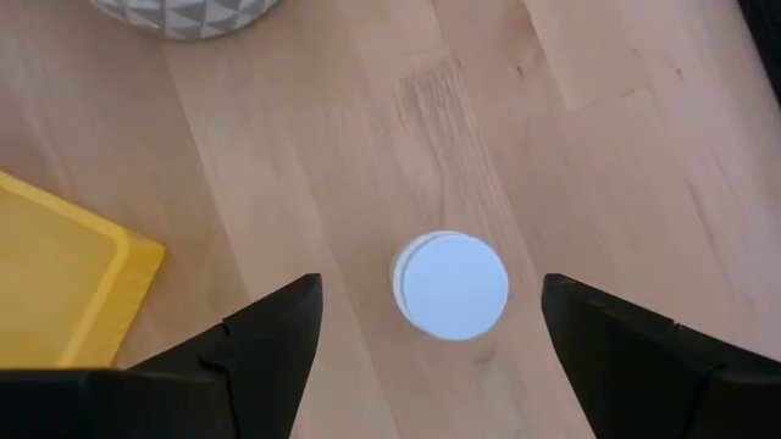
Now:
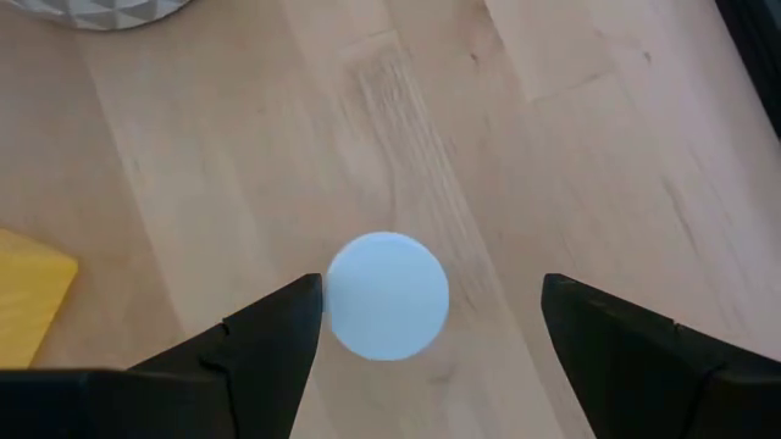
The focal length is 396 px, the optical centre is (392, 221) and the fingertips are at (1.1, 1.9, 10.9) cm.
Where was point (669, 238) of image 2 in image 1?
[691, 238]
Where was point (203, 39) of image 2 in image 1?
[274, 49]
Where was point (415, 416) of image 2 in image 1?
[459, 394]
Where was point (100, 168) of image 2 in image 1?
[182, 164]
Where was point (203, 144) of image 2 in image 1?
[272, 144]
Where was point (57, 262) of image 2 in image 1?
[147, 246]
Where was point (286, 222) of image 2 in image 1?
[345, 217]
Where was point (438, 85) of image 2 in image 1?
[486, 96]
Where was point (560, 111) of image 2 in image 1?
[596, 121]
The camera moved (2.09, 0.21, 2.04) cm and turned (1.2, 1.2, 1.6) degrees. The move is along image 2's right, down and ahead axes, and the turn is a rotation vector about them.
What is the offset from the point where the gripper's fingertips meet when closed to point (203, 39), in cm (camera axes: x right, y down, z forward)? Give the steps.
Same point in image 1: (274, 49)
Lens distortion: small
Corrected for the turn = (274, 49) rotated by (-1.2, -1.2, -1.6) degrees = (261, 61)
Shift in x = 261 - 203 = 58 px
Pixels from centre = 261 - 392 = -131 px
Depth = (focal length × move right - pixels from centre × move ahead) / shift = (396 × 2.09 - (-131) × 2.04) / 58 = (827.64 - (-267.24)) / 58 = 1094.88 / 58 = 18.9 cm
Right of the camera = (x - centre x) × depth / focal length = (203 - 392) × 18.9 / 396 = -9.0 cm
Down from the camera = (y - centre y) × depth / focal length = (39 - 221) × 18.9 / 396 = -8.7 cm
Offset = (right, down, depth) - fingertips = (-9.0, -8.7, 18.9) - (1.1, 1.9, 10.9) = (-10.1, -10.6, 8.0) cm
If I closed now, would that point be between the fingertips? no
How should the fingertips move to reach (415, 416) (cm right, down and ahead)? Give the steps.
Same point in image 1: (459, 394)
Lens distortion: small
Corrected for the turn = (459, 394) rotated by (-1.2, -1.2, -1.6) degrees = (456, 402)
Shift in x = 456 - 415 = 41 px
Pixels from centre = 456 - 392 = 64 px
Depth = (focal length × move right - pixels from centre × move ahead) / shift = (396 × 2.09 - 64 × 2.04) / 41 = (827.64 - 130.56) / 41 = 697.08 / 41 = 17.0 cm
Right of the camera = (x - centre x) × depth / focal length = (415 - 392) × 17.0 / 396 = 1.0 cm
Down from the camera = (y - centre y) × depth / focal length = (416 - 221) × 17.0 / 396 = 8.4 cm
Offset = (right, down, depth) - fingertips = (1.0, 8.4, 17.0) - (1.1, 1.9, 10.9) = (-0.1, 6.5, 6.1) cm
If I closed now, would that point be between the fingertips? no
